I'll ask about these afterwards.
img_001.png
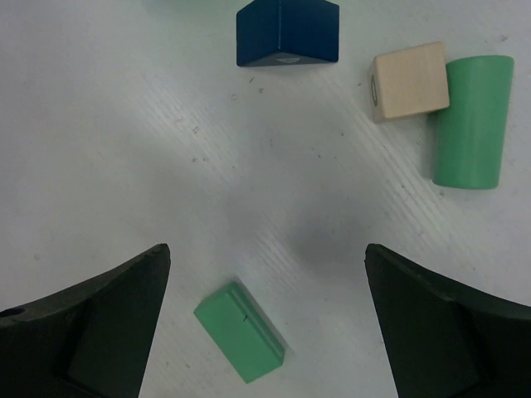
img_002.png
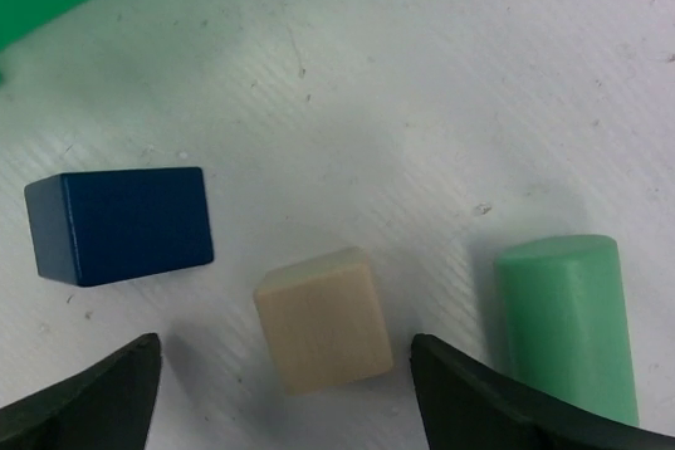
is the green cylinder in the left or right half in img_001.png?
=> right
